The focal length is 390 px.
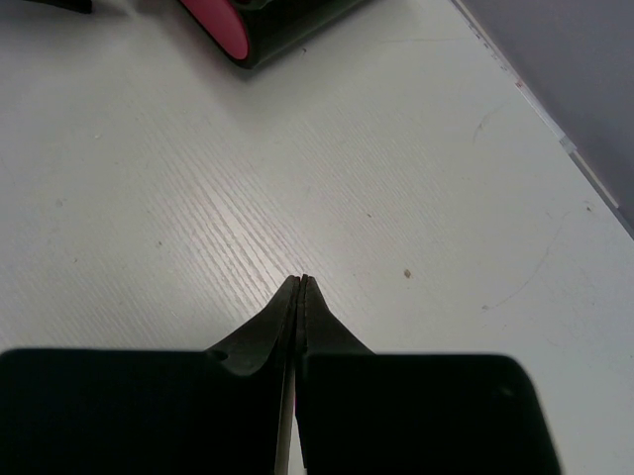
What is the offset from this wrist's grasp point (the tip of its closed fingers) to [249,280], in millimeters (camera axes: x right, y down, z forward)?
(-43, 10, 130)

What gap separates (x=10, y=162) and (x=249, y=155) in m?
0.160

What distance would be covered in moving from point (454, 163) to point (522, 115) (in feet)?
0.332

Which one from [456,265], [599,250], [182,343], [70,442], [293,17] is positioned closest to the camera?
[70,442]

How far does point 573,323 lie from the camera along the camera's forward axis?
338 millimetres

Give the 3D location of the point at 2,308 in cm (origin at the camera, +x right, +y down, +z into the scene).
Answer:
(-19.7, 4.1, 24.0)

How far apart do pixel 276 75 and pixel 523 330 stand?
297mm

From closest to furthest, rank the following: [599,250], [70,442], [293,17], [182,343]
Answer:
[70,442] < [182,343] < [293,17] < [599,250]

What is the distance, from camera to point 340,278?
29.6 centimetres

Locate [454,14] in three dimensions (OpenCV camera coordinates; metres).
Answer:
(0.137, -0.229, 0.383)

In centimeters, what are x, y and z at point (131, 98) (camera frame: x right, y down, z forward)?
(-13.9, -10.8, 28.7)

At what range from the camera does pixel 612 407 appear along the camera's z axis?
12.95 inches

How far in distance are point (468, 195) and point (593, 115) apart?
0.156 m

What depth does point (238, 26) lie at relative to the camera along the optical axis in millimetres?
265

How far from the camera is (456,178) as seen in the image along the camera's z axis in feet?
1.117

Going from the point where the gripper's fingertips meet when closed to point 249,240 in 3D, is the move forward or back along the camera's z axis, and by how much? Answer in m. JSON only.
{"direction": "forward", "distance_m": 0.136}

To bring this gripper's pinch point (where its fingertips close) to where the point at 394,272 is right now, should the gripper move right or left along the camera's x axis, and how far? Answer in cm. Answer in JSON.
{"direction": "right", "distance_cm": 6.8}

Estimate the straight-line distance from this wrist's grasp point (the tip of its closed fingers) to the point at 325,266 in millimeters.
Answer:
146

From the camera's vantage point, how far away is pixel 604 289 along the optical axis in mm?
354

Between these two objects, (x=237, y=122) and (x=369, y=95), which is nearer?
(x=237, y=122)

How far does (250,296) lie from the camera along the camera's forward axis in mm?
277

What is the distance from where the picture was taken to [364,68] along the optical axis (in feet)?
1.123

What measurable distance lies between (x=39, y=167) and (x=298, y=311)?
0.824ft

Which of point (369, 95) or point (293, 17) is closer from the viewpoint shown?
point (293, 17)

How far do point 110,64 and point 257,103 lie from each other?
0.366 feet

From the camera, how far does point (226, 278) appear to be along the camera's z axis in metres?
0.276

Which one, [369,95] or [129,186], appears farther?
[369,95]
